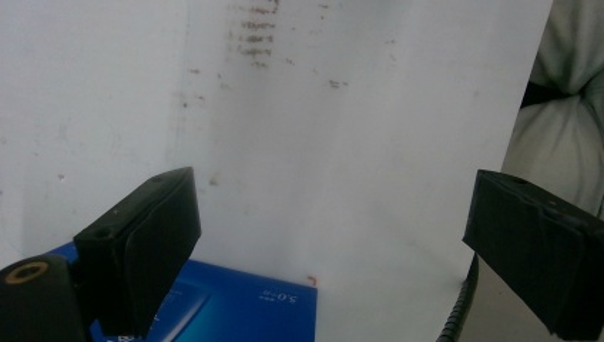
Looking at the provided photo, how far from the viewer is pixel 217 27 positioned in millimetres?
271

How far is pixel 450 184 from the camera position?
282 millimetres

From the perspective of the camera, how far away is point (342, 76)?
0.892ft

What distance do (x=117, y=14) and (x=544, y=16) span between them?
0.37m

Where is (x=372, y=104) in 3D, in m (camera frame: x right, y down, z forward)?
(0.062, -0.059, 0.274)

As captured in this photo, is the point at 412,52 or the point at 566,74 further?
the point at 566,74

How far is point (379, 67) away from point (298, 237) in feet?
0.57

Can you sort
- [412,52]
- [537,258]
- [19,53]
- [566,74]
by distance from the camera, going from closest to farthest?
1. [537,258]
2. [412,52]
3. [19,53]
4. [566,74]

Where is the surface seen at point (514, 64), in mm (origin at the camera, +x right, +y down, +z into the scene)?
(181, -91, 262)

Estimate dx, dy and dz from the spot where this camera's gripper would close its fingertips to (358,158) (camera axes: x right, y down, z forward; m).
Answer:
(0.041, -0.019, 0.170)

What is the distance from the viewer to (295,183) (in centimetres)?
29.1

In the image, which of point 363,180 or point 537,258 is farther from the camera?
point 363,180

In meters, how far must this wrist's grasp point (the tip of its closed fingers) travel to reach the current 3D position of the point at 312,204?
0.18

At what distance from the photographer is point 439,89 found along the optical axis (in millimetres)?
269

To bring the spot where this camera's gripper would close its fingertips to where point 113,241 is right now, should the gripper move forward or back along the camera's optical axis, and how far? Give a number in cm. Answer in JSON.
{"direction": "back", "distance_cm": 5.4}

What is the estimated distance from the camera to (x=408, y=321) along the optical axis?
0.31 metres

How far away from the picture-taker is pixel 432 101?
0.27 meters

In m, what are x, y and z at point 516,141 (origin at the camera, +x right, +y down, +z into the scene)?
(0.285, -0.039, 0.410)

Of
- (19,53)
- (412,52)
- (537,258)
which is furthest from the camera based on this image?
(19,53)

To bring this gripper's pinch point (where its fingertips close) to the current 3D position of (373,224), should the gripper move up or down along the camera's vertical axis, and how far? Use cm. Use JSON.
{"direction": "down", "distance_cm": 4.3}

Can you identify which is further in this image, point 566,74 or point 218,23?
point 566,74

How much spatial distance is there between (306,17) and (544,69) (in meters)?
0.38

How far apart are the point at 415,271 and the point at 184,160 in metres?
0.25

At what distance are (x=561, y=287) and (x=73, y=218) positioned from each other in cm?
38.1

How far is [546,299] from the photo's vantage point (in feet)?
0.22

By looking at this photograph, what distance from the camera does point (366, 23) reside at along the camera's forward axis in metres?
0.26

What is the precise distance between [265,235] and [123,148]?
0.527 feet
